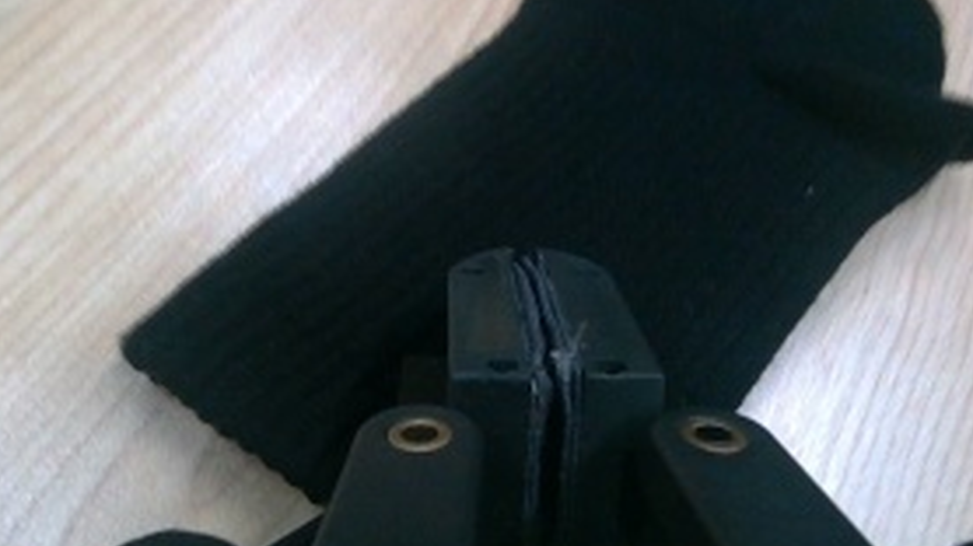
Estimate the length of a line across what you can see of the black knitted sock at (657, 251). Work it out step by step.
Real size ≈ 7.4 cm
Edge pixels: (466, 63), (765, 358)
Apparent size = √((765 - 466)² + (358 - 63)²) = 420 px
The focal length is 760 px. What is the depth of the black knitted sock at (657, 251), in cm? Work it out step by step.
Distance = focal length · real size / apparent size = 760 · 7.4 / 420 = 13.4 cm
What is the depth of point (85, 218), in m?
0.12
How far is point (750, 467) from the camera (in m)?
0.07
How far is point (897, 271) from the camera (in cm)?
13.4
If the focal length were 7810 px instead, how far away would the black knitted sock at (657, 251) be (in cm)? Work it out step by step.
Distance = focal length · real size / apparent size = 7810 · 7.4 / 420 = 137.6 cm
